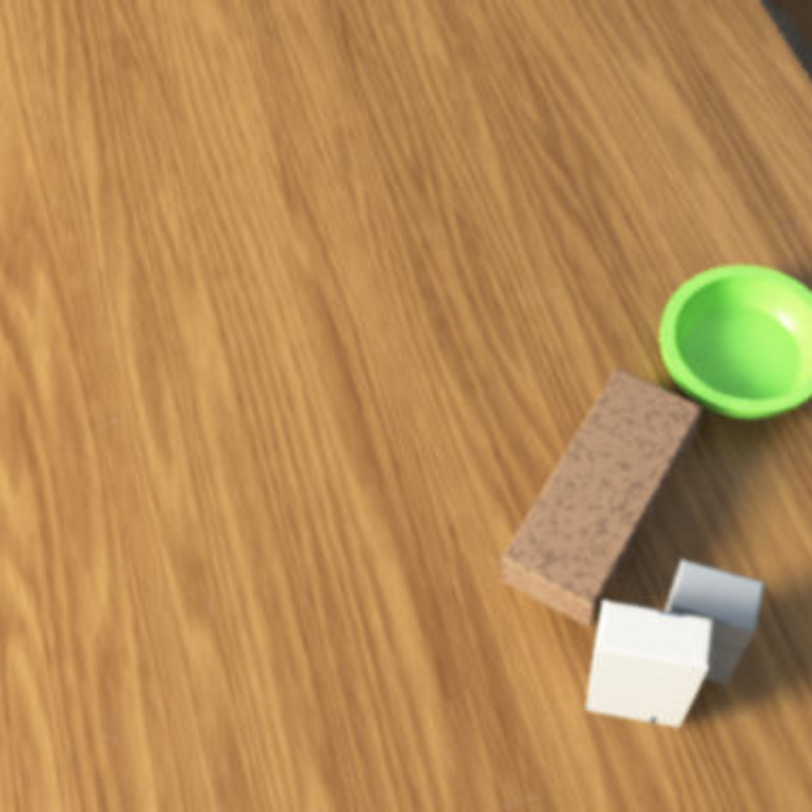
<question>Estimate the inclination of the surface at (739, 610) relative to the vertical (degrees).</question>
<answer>Roughly 90°</answer>
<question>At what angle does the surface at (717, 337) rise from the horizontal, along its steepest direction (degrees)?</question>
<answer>Roughly 0°</answer>
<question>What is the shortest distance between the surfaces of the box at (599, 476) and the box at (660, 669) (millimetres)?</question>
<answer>Roughly 13 mm</answer>
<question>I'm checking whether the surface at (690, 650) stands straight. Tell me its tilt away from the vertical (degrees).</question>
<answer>Roughly 89°</answer>
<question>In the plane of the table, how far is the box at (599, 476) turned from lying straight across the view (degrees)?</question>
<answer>Roughly 58°</answer>
